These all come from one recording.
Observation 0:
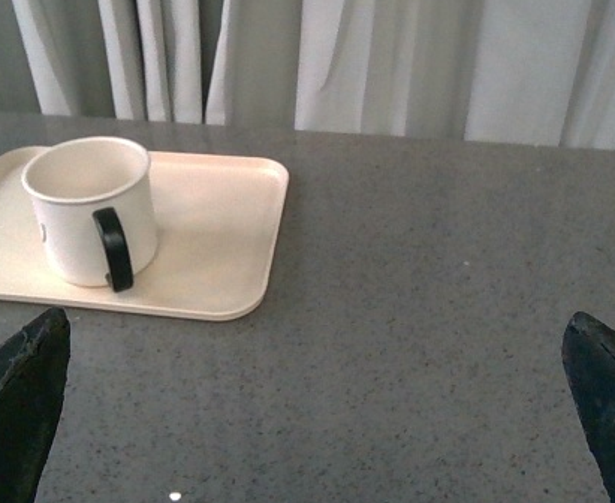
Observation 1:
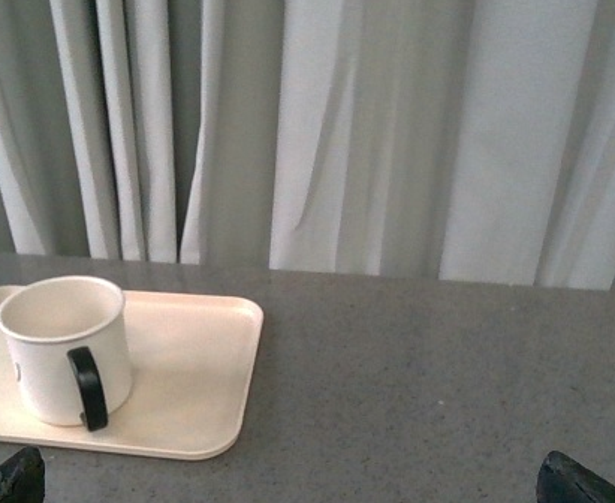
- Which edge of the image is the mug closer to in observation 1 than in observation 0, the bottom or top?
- bottom
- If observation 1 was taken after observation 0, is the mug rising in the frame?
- no
